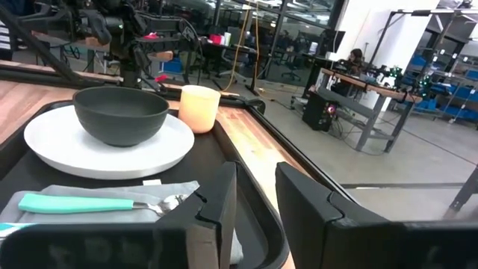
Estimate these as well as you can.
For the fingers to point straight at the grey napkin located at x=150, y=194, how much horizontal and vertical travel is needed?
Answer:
12.8 cm left, 13.2 cm down
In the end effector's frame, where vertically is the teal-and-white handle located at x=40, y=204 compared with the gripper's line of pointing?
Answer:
10.6 cm down
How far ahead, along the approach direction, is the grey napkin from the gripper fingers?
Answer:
~17.8 cm
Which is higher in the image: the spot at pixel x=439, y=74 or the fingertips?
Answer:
the spot at pixel x=439, y=74
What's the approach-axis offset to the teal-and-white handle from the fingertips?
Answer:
~12.1 cm
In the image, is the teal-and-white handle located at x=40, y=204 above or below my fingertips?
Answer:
below
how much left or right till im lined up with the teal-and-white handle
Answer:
22.5 cm left
